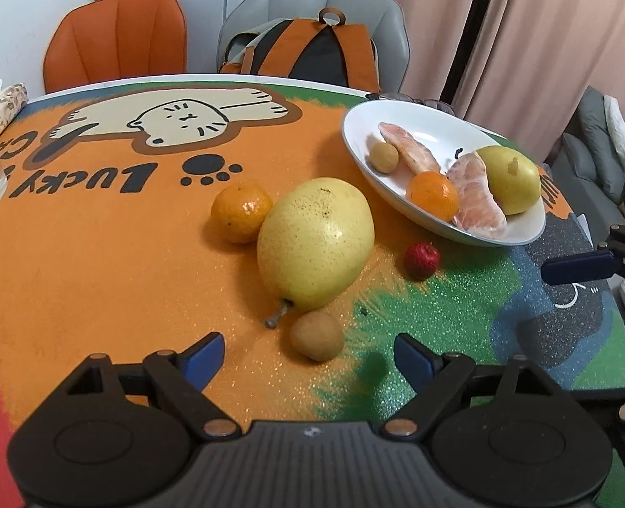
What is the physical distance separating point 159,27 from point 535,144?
78.52 inches

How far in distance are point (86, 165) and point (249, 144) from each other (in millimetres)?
168

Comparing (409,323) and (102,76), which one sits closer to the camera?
(409,323)

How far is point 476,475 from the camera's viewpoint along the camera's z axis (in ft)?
0.12

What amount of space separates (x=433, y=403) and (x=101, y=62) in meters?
1.11

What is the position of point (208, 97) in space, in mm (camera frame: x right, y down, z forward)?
(-130, -198, 338)

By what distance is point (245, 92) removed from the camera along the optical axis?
35.4 cm

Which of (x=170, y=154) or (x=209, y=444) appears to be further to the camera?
(x=170, y=154)

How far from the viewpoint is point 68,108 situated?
31.7 cm

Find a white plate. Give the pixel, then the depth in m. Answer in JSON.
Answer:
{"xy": [357, 127], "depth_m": 0.258}

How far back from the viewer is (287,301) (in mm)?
146

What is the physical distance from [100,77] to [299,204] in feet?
3.31

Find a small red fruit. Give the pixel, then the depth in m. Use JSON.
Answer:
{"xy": [421, 260], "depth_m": 0.192}

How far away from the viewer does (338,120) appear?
12.96 inches

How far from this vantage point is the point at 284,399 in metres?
0.14

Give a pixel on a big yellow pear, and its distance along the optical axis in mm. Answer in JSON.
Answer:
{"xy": [314, 242], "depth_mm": 141}

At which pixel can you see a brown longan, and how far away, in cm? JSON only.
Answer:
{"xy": [316, 334], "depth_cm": 14.6}

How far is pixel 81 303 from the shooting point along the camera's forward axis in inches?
6.09

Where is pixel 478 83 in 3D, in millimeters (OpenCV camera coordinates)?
(835, -868, 1222)

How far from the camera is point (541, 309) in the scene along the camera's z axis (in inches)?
8.00

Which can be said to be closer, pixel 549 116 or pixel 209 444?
pixel 209 444
